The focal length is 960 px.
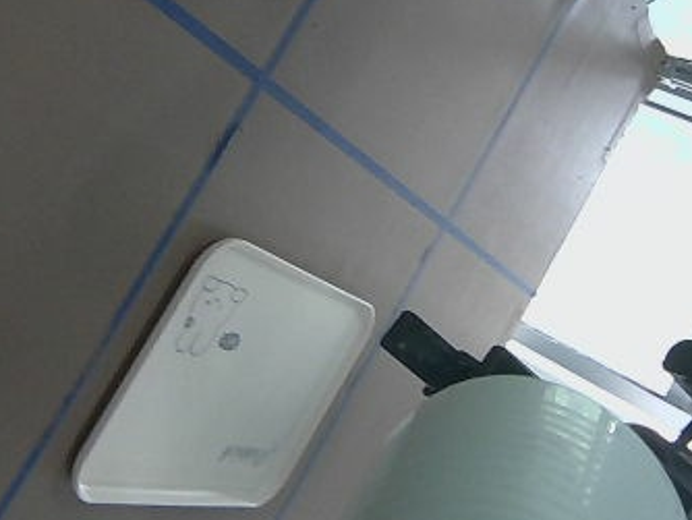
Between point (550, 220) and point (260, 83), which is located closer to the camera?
point (260, 83)

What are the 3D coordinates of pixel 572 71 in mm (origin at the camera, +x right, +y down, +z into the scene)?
(269, -223, 1112)

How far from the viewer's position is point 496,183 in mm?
1084

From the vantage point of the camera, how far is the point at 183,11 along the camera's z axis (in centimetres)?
59.5

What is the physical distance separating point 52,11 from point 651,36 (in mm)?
960

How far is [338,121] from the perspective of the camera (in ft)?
2.560

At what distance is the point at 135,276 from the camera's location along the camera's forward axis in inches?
26.66

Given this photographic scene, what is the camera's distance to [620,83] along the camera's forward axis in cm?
125.9

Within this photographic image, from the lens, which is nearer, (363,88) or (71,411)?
(71,411)

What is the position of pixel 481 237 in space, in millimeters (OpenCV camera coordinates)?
(158, -26, 1115)

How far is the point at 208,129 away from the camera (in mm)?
663

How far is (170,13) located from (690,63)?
3.171 feet

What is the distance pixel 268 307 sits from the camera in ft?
2.707

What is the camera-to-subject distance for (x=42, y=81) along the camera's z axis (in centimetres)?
53.9

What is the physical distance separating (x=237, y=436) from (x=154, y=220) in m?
0.284

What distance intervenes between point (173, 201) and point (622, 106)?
2.714 feet

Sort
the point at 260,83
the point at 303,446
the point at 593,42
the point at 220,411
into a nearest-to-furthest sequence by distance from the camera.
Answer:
the point at 260,83 < the point at 220,411 < the point at 303,446 < the point at 593,42

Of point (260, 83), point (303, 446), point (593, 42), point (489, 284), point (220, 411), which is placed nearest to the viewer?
point (260, 83)

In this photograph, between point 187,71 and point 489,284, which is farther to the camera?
point 489,284

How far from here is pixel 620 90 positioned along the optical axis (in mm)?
1268

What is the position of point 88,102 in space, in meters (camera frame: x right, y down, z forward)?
(-0.152, -0.093, 0.571)

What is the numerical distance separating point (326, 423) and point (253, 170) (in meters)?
0.379
